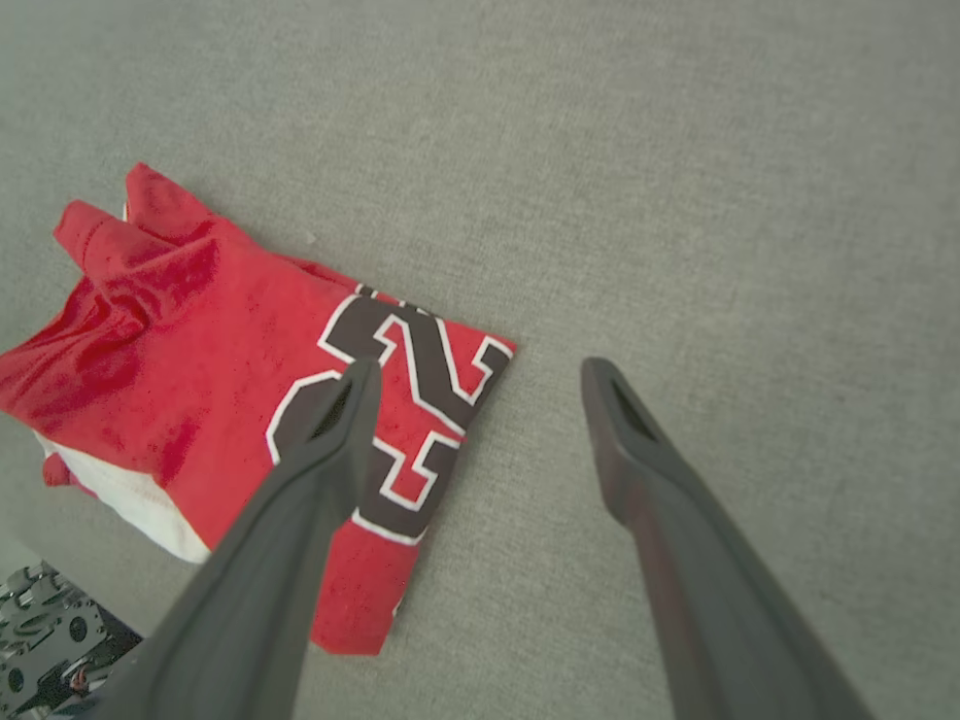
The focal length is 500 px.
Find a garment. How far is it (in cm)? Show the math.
Pixel: (229, 390)
Endpoints: (161, 546), (299, 259)
Size in the image = sqrt((299 - 161)**2 + (546 - 259)**2) = 318 px
True size ~ 14.7 cm
Distance = focal length * true size / size in the image = 500 * 14.7 / 318 = 23.1 cm
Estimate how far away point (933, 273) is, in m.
0.185
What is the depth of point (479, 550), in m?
0.209
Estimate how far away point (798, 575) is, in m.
0.178
